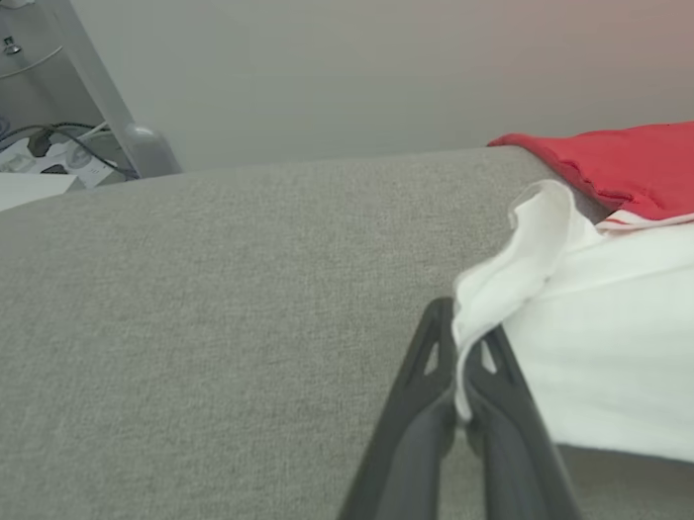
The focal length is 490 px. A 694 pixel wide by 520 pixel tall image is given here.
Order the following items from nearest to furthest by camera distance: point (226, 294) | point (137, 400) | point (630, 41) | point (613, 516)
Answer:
point (613, 516) < point (137, 400) < point (226, 294) < point (630, 41)

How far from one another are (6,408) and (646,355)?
0.24 m

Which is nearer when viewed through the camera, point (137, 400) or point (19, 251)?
point (137, 400)

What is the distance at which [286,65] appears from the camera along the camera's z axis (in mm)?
494

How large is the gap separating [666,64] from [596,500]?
0.48 metres

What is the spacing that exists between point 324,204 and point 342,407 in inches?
4.92

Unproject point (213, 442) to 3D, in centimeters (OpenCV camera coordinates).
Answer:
(-4.9, 6.8, 18.8)

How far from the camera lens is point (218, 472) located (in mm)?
180

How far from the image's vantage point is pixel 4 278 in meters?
0.28

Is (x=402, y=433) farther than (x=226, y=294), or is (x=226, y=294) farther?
(x=226, y=294)

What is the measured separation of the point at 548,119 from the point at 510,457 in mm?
524

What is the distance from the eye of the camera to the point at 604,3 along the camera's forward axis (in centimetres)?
41.9

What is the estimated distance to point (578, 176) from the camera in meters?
0.26

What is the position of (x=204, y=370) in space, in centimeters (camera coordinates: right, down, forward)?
(-5.7, 4.6, 21.1)

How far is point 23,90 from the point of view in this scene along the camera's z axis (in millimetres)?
1185

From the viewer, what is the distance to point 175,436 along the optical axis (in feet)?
0.63

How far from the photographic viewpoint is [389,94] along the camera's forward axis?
508 millimetres

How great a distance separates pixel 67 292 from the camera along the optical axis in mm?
258

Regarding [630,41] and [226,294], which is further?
[630,41]

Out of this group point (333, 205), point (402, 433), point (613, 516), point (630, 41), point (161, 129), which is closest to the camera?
point (402, 433)

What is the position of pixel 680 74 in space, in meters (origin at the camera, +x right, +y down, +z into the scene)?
(0.349, -0.199, 0.459)

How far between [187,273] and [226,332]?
4.6 cm
